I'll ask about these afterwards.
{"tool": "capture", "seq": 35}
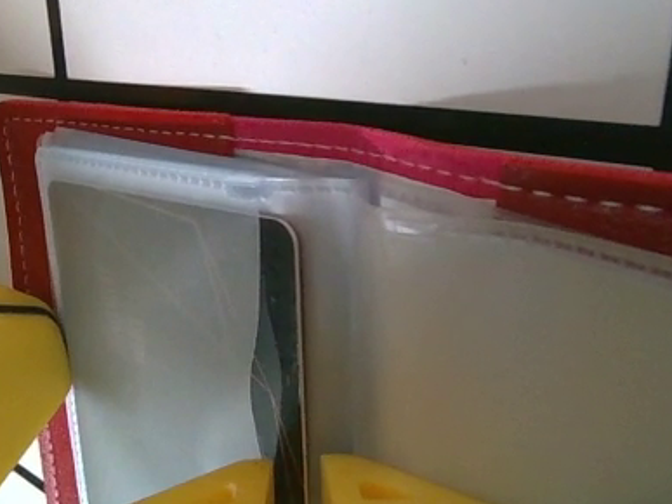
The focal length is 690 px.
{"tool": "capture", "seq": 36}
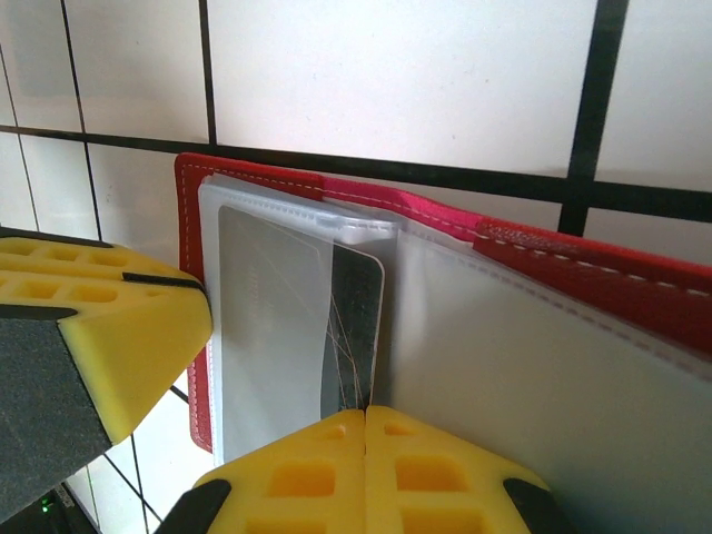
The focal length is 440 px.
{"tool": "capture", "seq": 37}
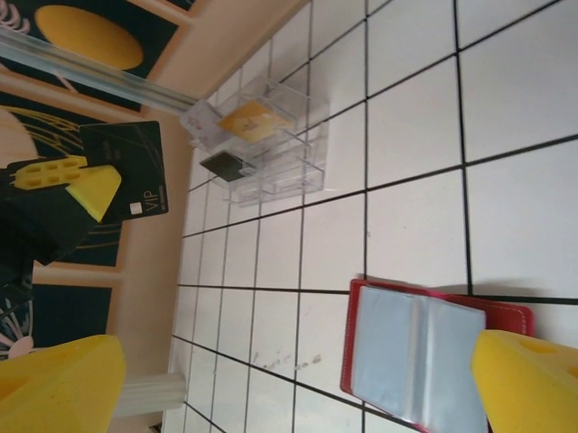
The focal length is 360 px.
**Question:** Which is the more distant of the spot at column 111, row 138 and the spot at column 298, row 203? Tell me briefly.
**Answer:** The more distant is the spot at column 298, row 203.

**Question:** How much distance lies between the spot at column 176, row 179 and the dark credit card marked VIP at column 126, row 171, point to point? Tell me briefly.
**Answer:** 58.1 centimetres or so.

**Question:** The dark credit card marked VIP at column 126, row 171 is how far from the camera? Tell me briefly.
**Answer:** 27.5 centimetres from the camera.

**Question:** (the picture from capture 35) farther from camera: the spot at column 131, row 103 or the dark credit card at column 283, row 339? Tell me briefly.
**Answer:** The spot at column 131, row 103 is the more distant one.

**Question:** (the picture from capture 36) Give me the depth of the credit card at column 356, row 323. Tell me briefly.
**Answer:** Roughly 8.8 centimetres from the viewpoint.

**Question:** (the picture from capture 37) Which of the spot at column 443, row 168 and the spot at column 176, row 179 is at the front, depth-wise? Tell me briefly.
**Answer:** Going with the spot at column 443, row 168.

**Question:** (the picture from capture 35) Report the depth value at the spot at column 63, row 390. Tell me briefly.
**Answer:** I'd estimate 12.3 centimetres.

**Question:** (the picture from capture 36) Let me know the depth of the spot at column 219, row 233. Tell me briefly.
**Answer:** Estimated at 11.5 centimetres.

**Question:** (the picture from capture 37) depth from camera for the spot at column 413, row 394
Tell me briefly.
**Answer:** 26.7 centimetres, roughly.

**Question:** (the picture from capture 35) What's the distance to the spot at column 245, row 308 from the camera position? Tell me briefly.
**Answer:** Estimated at 9.1 centimetres.

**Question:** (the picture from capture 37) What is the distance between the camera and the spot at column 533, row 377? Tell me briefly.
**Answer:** The spot at column 533, row 377 sits about 7.0 centimetres away.

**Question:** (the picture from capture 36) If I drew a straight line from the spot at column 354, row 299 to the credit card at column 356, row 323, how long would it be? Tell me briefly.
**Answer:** roughly 0.5 centimetres

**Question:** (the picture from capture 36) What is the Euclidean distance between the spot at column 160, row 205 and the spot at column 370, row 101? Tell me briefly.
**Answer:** Around 10.0 centimetres.

